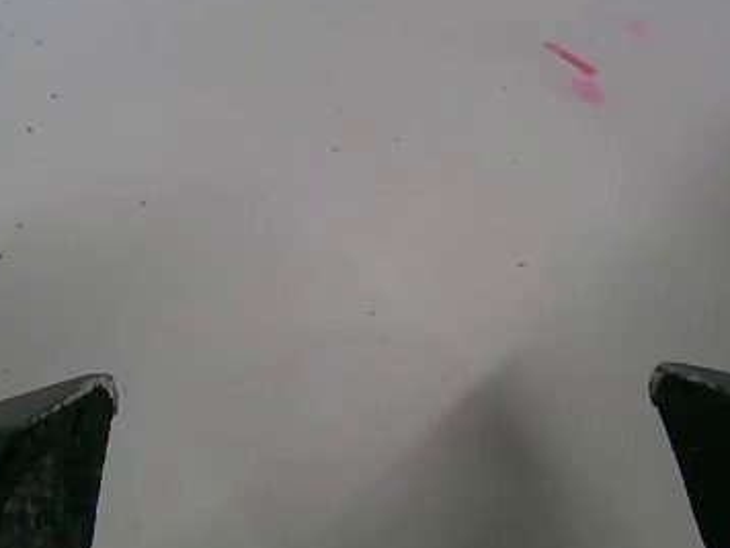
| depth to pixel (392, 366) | 0.137m |
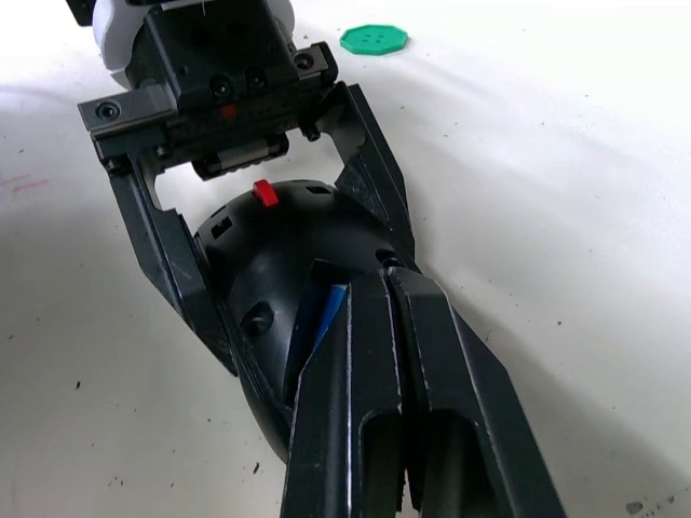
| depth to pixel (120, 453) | 0.115m |
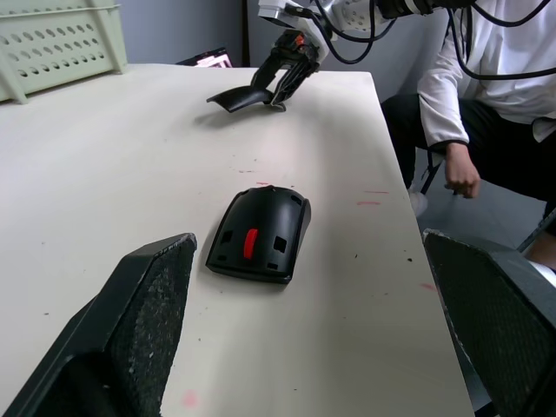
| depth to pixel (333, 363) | 0.173m |
